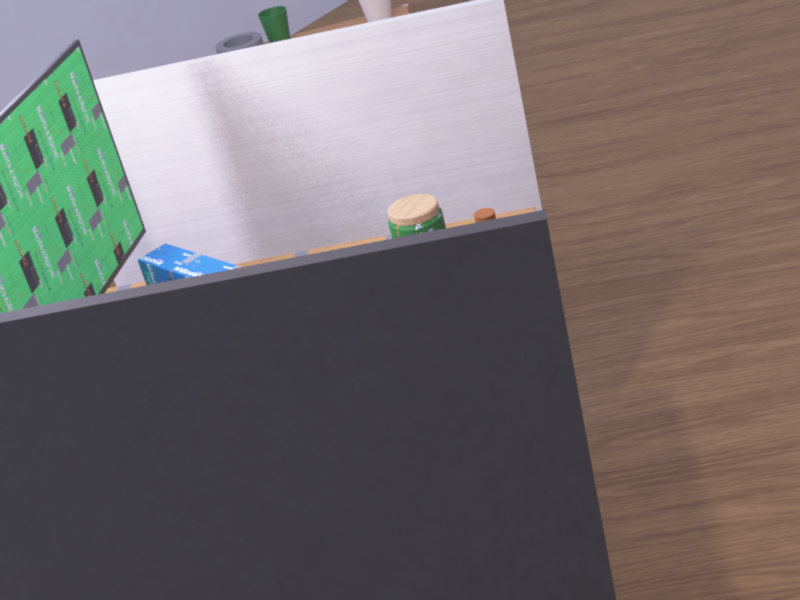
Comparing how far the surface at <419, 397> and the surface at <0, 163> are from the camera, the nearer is the surface at <419, 397>.
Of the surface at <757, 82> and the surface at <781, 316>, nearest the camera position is the surface at <781, 316>.
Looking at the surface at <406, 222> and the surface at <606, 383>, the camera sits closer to the surface at <406, 222>.
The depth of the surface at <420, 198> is 2.06 meters.
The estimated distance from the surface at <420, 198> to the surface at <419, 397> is 0.77 meters.
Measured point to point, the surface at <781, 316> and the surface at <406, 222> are 1.34 meters apart.
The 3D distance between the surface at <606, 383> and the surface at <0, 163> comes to 1.57 meters.
